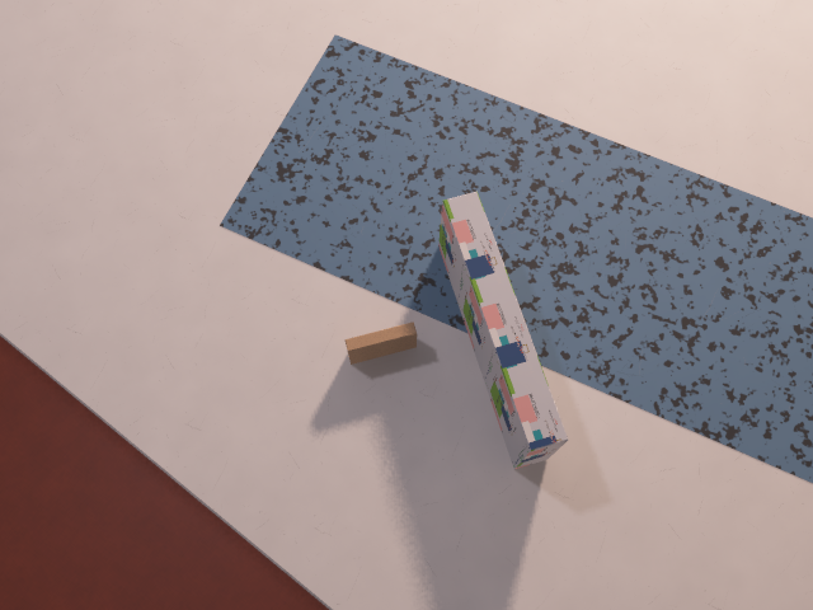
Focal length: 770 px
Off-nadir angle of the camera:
20°
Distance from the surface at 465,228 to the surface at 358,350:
14.4 cm
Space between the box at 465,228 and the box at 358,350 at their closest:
5.1 cm
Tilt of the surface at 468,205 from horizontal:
0°
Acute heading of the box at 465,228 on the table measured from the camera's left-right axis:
74°
